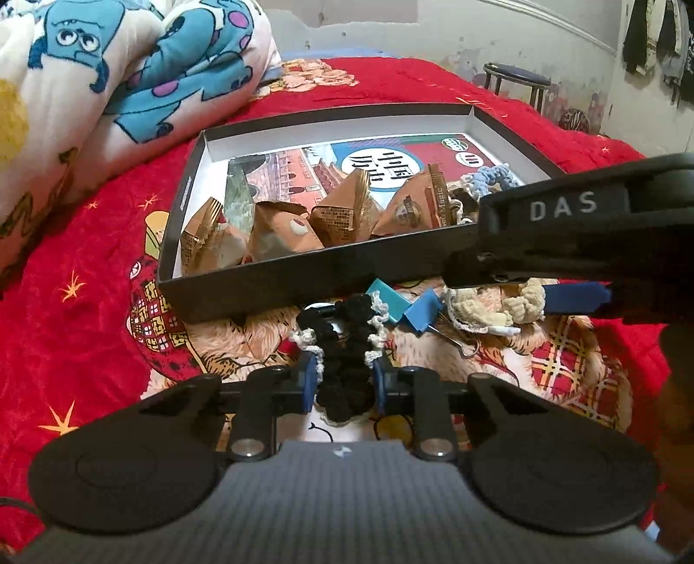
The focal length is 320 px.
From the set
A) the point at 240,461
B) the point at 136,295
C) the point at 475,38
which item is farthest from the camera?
the point at 475,38

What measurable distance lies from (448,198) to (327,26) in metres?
1.173

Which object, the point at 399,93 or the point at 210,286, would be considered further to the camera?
the point at 399,93

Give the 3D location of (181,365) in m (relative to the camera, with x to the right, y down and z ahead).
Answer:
(-0.094, 0.052, 0.167)

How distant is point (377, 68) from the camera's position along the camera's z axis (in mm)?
595

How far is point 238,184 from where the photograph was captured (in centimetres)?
27.1

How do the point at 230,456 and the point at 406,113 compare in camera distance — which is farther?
the point at 406,113

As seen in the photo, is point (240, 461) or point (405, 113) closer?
point (240, 461)

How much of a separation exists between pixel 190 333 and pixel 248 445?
5.64 inches

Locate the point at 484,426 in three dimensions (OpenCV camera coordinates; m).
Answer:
(0.036, 0.039, 0.071)

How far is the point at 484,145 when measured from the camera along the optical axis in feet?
1.048

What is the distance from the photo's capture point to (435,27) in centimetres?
106.3

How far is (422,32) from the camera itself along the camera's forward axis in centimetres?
106.7

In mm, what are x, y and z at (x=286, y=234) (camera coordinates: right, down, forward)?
(-31, -23, 174)

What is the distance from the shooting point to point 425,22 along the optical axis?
1033mm

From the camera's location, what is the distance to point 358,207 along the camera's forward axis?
0.187m

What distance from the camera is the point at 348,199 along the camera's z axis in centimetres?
18.6

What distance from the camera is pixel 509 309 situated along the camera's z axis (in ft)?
0.557

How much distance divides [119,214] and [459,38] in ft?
5.072

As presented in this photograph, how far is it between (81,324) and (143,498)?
20.1 cm

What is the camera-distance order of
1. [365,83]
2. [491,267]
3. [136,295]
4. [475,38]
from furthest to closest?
[475,38]
[365,83]
[136,295]
[491,267]

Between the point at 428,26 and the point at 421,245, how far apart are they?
4.630ft

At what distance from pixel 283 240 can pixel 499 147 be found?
273mm
